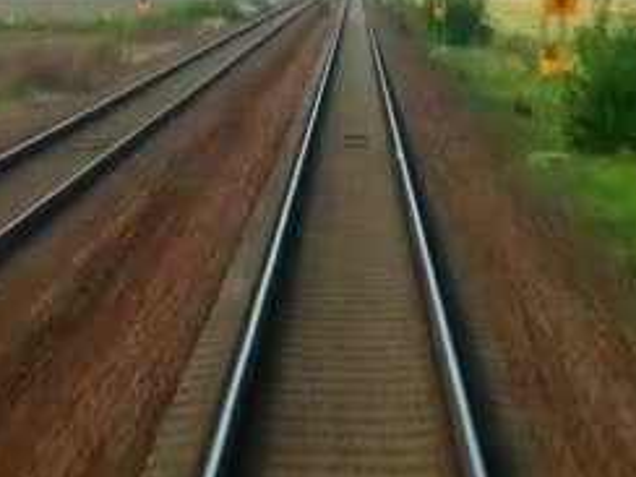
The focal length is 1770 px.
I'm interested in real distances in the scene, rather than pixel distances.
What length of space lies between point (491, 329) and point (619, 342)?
3.35ft

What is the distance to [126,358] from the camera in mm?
12936

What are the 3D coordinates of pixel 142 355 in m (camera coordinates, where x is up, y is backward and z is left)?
(-0.86, -13.03, 1.29)

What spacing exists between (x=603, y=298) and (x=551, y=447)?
5376 millimetres

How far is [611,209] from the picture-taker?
71.9 ft

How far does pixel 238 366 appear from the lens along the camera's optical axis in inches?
471

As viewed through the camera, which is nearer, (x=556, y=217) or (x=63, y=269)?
(x=63, y=269)

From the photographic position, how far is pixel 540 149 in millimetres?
29018

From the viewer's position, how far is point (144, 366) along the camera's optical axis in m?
12.7

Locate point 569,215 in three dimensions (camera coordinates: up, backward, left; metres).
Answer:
(0.28, -21.34, -3.03)

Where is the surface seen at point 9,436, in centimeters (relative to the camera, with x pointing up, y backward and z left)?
(-120, -1071, 187)

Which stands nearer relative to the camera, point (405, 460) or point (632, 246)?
point (405, 460)

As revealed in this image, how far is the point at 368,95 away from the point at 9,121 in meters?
9.24

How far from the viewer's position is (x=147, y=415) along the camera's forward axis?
11.2m

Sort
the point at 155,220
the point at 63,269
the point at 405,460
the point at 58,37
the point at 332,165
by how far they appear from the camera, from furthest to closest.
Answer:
the point at 58,37 → the point at 332,165 → the point at 155,220 → the point at 63,269 → the point at 405,460

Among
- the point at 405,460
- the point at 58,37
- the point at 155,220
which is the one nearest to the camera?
the point at 405,460

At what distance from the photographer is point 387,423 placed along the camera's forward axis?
11.2 meters

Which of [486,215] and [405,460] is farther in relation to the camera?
[486,215]

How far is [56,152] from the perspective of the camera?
90.3ft

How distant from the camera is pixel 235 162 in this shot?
25765mm

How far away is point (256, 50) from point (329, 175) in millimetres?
34802

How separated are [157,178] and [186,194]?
165 cm

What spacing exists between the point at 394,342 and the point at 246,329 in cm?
117
